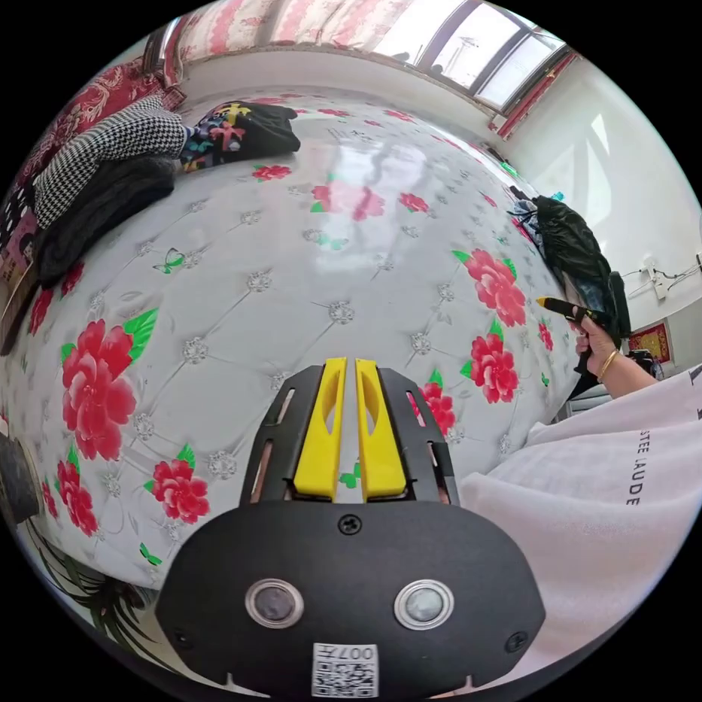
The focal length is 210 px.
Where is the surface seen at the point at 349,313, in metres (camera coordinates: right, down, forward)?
(-0.002, -0.054, 0.298)

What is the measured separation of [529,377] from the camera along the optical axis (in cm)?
36.7

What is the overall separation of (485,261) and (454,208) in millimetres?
200

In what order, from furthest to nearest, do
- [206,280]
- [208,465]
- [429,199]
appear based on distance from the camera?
[429,199] > [206,280] > [208,465]

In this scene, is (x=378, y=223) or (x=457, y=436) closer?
(x=457, y=436)

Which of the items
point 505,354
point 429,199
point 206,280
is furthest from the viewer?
point 429,199

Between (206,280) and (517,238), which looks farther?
(517,238)

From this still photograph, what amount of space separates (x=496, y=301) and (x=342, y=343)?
37.2cm

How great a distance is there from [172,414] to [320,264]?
29.5 cm

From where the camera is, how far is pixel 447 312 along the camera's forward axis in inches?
13.72

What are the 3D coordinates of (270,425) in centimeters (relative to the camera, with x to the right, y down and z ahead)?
(-3.2, 3.0, 7.8)

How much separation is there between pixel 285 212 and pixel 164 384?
33.9 cm

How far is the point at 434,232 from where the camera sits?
0.416 metres

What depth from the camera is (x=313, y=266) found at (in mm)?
307

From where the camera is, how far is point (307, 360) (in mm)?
263

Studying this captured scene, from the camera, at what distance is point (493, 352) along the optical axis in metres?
0.353

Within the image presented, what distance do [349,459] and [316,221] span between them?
0.382 metres

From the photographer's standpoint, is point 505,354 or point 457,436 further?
point 505,354

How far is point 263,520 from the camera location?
4.3 cm

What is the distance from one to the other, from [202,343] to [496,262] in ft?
2.155

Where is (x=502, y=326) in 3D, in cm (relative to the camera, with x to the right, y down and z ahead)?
(32.4, -5.6, 38.4)

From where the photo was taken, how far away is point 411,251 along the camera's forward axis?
0.372 metres

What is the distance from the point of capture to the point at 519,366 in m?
0.367
